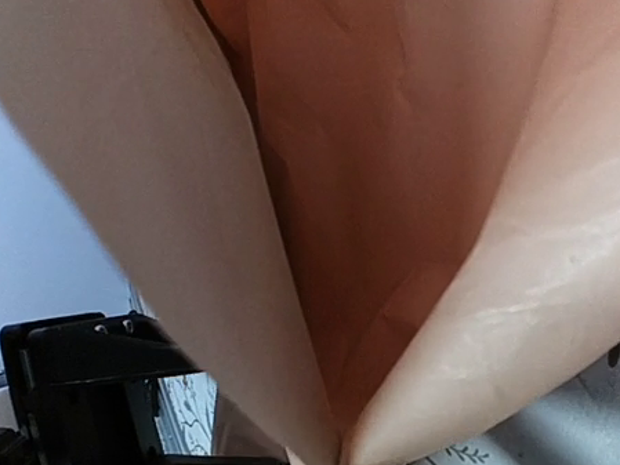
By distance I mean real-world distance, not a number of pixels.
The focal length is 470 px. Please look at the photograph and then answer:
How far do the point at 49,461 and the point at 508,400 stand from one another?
16.6cm

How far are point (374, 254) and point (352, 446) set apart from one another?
49 mm

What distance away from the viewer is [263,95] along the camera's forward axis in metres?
0.126

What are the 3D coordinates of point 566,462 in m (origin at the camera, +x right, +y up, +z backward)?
(0.051, -0.047, -0.077)

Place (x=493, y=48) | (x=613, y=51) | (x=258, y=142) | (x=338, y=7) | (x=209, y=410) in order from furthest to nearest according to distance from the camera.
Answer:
(x=209, y=410)
(x=258, y=142)
(x=338, y=7)
(x=493, y=48)
(x=613, y=51)

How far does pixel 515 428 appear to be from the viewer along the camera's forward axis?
0.090 metres

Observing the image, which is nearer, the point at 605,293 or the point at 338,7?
the point at 605,293

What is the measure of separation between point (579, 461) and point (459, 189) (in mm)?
63

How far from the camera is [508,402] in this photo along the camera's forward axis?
0.250 ft

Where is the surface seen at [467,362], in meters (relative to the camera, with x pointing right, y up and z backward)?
(0.027, -0.022, -0.076)

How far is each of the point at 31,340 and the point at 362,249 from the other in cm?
13.5

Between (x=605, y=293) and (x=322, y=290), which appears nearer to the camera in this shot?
(x=605, y=293)

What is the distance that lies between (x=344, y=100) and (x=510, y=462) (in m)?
0.096

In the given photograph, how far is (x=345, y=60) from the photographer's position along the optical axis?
0.111m

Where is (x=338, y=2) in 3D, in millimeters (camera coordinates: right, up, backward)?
(7, 57, -107)

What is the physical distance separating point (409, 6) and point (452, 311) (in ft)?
0.221

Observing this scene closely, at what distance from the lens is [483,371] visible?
2.94 inches

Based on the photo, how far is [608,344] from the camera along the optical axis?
0.223ft

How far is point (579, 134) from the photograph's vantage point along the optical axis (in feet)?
0.224

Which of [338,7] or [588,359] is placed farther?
[338,7]

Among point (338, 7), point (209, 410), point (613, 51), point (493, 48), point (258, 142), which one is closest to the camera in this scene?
point (613, 51)

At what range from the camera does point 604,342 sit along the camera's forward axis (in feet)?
0.222

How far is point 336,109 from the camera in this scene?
0.382ft
